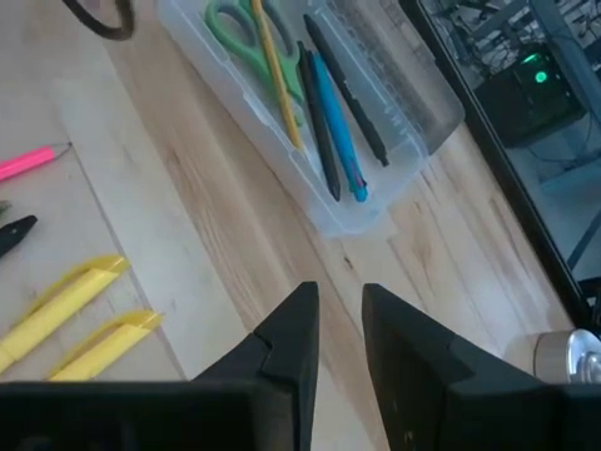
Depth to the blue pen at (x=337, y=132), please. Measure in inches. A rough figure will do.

13 in

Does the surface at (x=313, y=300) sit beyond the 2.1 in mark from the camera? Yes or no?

yes

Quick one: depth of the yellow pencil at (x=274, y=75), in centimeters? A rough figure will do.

30 cm

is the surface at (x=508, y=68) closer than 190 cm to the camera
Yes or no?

no

